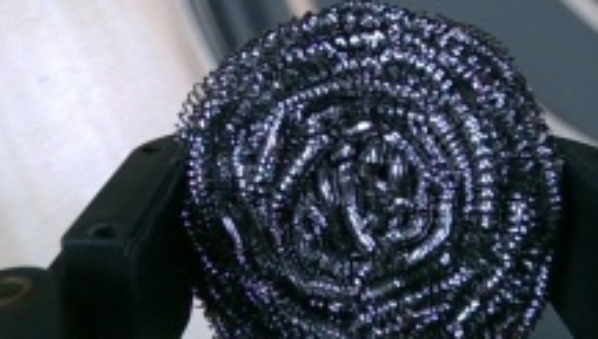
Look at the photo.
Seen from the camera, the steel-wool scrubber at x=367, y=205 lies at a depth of 6.9 cm.
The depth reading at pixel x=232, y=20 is 20.5 cm.
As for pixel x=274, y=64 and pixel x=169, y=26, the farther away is pixel x=169, y=26.
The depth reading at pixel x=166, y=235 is 7.4 cm.
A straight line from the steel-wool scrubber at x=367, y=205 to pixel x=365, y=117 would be 1.0 cm long.
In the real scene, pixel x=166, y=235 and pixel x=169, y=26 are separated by 15.3 cm, point to point.
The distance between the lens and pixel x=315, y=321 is 7.1 cm.
